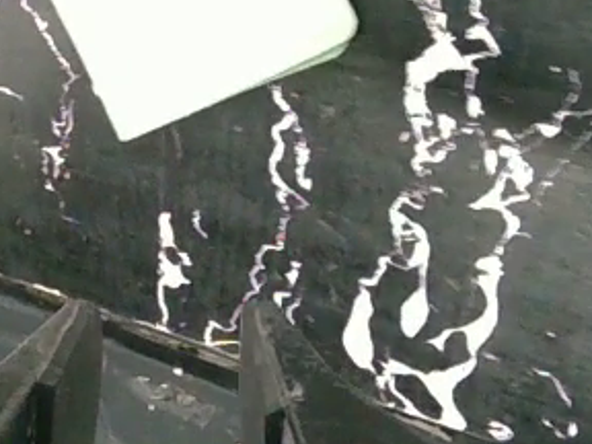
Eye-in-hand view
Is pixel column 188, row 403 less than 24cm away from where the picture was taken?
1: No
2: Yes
1
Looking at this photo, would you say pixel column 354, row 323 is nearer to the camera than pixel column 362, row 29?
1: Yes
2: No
2
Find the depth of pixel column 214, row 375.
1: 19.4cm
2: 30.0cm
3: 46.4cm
2
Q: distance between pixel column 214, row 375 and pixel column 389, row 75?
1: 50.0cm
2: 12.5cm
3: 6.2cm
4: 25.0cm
2
